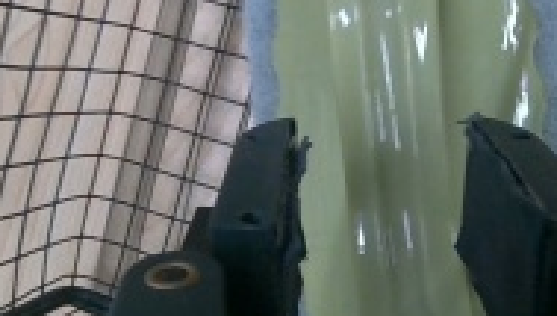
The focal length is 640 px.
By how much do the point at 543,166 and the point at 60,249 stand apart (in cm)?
16.5

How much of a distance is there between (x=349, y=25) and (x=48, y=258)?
13.1 cm

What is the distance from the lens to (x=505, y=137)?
9.4 cm

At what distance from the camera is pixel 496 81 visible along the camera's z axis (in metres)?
0.139

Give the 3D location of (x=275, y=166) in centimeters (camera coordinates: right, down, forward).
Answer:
(0.0, 0.1, 9.0)

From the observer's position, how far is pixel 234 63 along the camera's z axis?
0.188 metres

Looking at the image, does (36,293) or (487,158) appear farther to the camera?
(36,293)

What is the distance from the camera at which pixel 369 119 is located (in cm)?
13.0

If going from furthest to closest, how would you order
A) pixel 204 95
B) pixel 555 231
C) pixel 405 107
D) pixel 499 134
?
pixel 204 95 > pixel 405 107 > pixel 499 134 > pixel 555 231

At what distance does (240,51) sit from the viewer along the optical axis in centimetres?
18.7

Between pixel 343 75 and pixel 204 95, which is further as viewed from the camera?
pixel 204 95

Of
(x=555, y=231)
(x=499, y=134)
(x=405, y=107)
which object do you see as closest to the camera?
(x=555, y=231)

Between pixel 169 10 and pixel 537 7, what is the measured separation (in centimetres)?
10.6

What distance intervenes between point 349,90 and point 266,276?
0.212ft

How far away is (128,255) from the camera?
0.203 m

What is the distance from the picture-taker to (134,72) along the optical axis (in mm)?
198

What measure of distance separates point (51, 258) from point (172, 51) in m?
0.077

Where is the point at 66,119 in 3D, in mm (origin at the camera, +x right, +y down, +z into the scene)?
(-66, -12, 204)

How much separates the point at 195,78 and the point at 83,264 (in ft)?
0.230

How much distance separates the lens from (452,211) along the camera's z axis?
12.9 cm

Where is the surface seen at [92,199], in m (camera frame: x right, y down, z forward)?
(-0.058, 0.013, 0.205)

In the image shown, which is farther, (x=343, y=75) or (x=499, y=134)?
(x=343, y=75)

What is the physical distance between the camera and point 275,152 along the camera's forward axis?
0.310 ft
